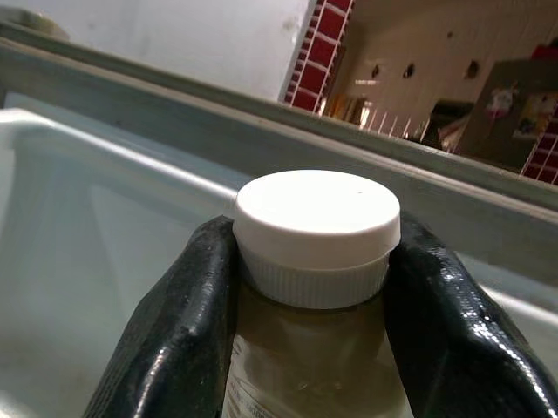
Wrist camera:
Roughly how far is the surface at (244, 333) from the surface at (404, 293) in the actual scene? -> roughly 3.7 cm
How far from the camera would you say the surface at (398, 252) is? -> roughly 7.4 cm
camera to the surface at (289, 255) distance pls -> roughly 6.7 cm
If I'm looking through this camera, how far away is the surface at (404, 293)? -> roughly 7.2 cm
How far would I have to move to get from the surface at (398, 252) to the surface at (327, 396) in a straight line? -> roughly 3.7 cm
